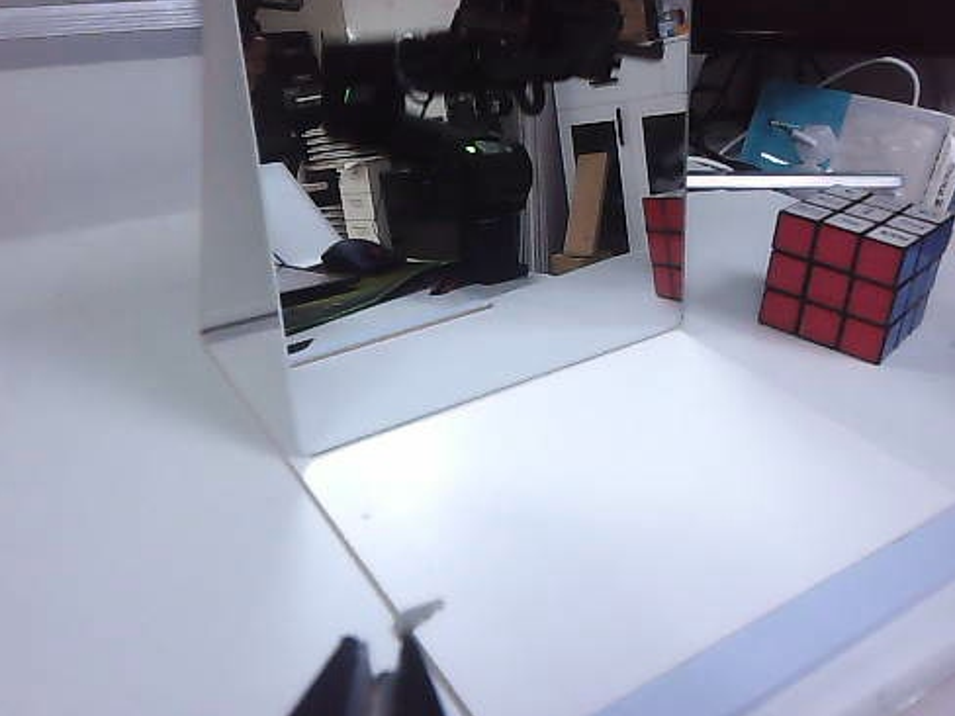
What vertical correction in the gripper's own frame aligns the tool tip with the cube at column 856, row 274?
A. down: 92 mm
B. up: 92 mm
A
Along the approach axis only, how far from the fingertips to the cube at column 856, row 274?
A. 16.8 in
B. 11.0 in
B
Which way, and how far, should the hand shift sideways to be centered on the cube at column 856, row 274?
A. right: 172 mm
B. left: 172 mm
A
